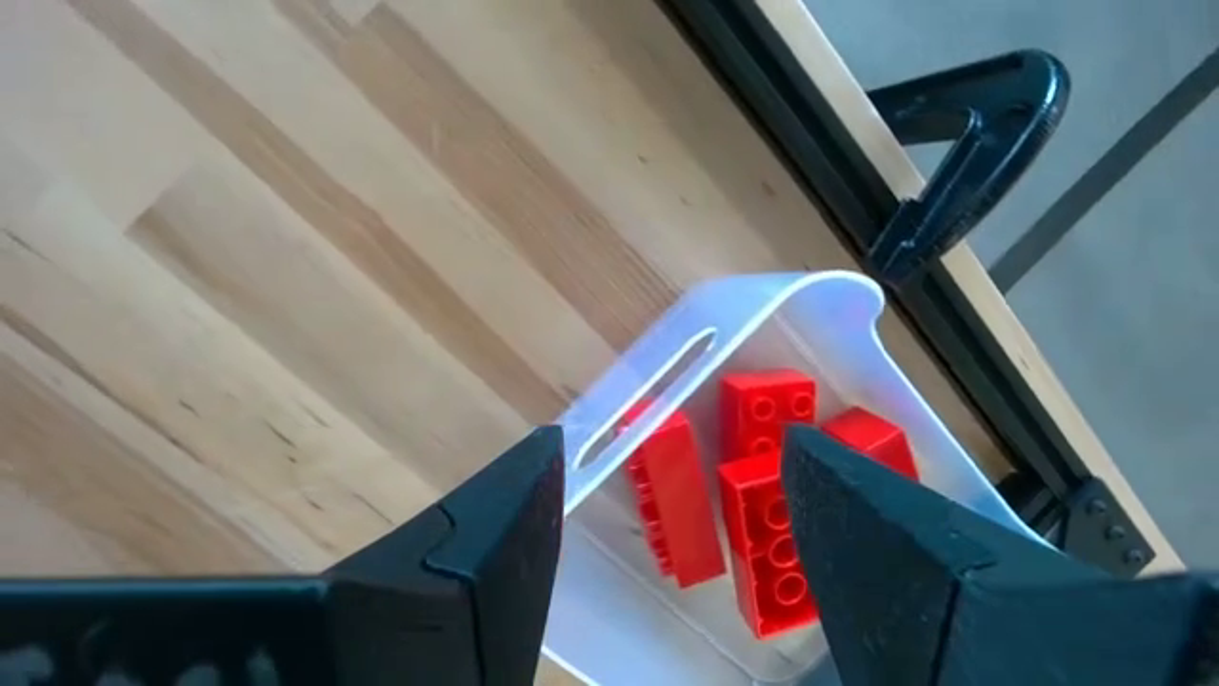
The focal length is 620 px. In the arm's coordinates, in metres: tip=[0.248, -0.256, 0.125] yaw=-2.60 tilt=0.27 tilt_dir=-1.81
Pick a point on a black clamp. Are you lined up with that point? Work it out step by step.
Black clamp: pixel (962, 162)
Going straight down, the gripper lands at: (584, 334)
Gap right in the picture ~ 0.137 m
Gap up in the picture ~ 0.066 m
Picture right, in the arm's axes = (cos(yaw), sin(yaw)) = (cos(-2.60), sin(-2.60)) = (-0.857, -0.516)
Picture up, in the arm's axes = (-sin(yaw), cos(yaw)) = (0.516, -0.857)
Move = gap right * picture right + gap up * picture up = 0.137 * (-0.857, -0.516) + 0.066 * (0.516, -0.857) = (-0.083, -0.127) m
Target = tip + move = (0.248, -0.256) + (-0.083, -0.127) = (0.165, -0.383) m
Length of the move = sqrt((-0.083)**2 + (-0.127)**2) = 0.152 m
Lined up (within 0.02 m)? 0.152 >= 0.02, so no
